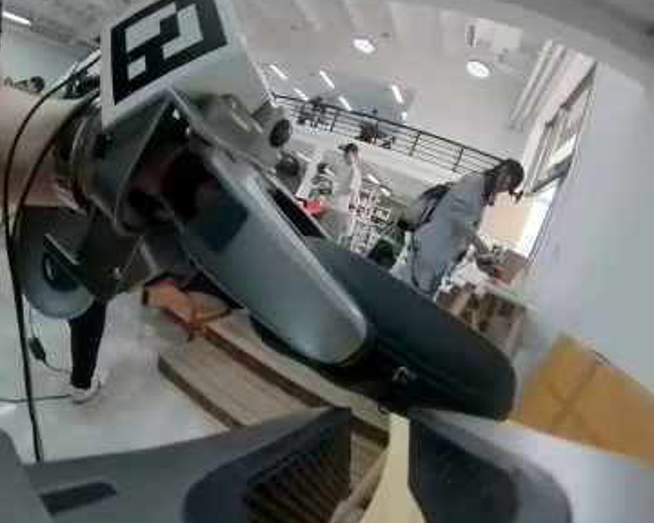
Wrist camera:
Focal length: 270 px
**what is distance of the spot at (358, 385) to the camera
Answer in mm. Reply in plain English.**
The spot at (358, 385) lies at roughly 120 millimetres from the camera.

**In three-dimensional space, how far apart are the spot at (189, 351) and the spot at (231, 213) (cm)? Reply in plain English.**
The 3D distance between the spot at (189, 351) and the spot at (231, 213) comes to 168.6 centimetres.

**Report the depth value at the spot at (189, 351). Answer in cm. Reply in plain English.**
The camera is separated from the spot at (189, 351) by 152.3 centimetres.

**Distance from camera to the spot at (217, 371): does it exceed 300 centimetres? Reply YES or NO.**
NO

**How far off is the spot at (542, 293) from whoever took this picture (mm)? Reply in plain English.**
The spot at (542, 293) sits 1644 millimetres from the camera.

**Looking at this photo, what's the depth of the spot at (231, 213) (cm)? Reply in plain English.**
The camera is separated from the spot at (231, 213) by 12.3 centimetres.

